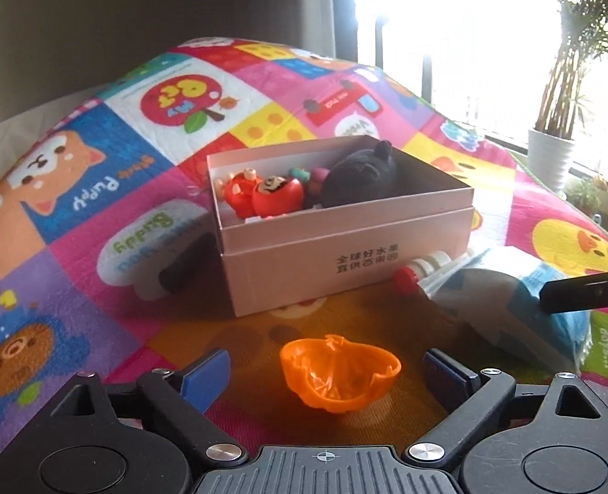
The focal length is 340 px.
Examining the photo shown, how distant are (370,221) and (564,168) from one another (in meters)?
1.891

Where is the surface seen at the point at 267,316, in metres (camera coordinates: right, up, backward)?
(-0.026, -0.048, -0.237)

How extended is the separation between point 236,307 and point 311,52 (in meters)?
0.705

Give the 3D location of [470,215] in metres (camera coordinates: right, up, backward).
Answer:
(0.138, 0.028, -0.262)

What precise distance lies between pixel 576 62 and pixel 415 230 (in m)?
1.936

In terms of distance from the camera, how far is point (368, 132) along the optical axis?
0.558 metres

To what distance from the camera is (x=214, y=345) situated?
0.706 feet

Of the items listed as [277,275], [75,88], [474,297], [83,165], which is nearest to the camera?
[474,297]

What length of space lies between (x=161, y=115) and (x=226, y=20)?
0.953 m

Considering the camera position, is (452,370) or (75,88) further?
(75,88)

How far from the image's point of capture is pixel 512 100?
2.074 metres

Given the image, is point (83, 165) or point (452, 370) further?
point (83, 165)

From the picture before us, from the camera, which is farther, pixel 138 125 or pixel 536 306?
pixel 138 125

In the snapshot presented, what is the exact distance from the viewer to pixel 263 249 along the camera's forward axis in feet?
0.716

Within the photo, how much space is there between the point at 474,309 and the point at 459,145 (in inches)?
20.05

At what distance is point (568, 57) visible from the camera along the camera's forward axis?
4.022 feet

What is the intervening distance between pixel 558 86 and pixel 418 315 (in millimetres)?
1979

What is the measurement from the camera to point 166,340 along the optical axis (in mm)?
220

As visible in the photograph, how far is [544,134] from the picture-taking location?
1.431 metres

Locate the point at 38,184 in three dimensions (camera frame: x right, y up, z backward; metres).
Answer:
(-0.331, 0.084, -0.329)

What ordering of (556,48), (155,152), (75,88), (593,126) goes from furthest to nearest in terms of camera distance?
(593,126), (556,48), (75,88), (155,152)

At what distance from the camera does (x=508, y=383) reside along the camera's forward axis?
0.080 m

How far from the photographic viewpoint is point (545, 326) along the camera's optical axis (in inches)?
6.17
